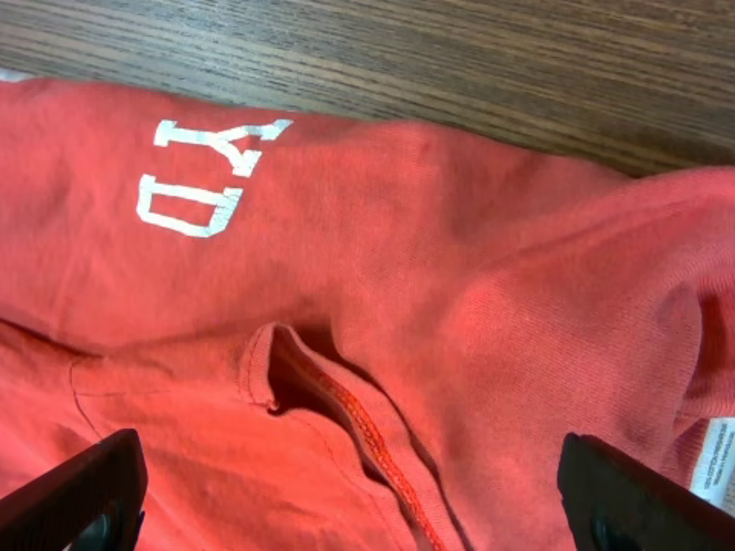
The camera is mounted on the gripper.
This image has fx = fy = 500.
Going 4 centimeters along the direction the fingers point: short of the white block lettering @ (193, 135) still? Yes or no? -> Yes
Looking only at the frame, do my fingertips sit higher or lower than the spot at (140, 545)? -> The fingertips are higher in the frame.
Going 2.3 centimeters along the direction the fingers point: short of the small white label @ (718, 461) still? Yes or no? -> Yes
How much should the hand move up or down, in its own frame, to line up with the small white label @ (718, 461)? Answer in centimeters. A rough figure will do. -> The up/down move of the end effector in its own frame that lines it up with the small white label @ (718, 461) is 4 centimeters down.
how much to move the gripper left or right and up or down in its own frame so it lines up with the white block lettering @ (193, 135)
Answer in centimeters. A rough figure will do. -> The gripper should go 6 centimeters left and 5 centimeters up.
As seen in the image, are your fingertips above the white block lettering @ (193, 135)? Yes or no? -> No.
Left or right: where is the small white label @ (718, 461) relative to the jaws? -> I'd say right.
